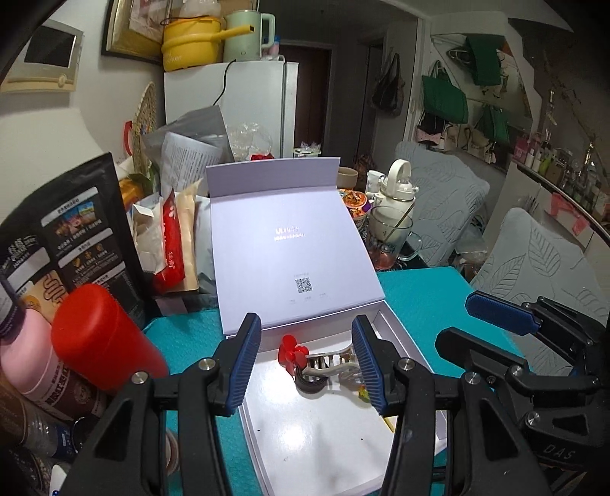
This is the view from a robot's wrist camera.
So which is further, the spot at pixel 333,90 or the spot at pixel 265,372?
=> the spot at pixel 333,90
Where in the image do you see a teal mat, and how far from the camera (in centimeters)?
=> 419,297, 38.7 centimeters
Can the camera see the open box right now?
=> yep
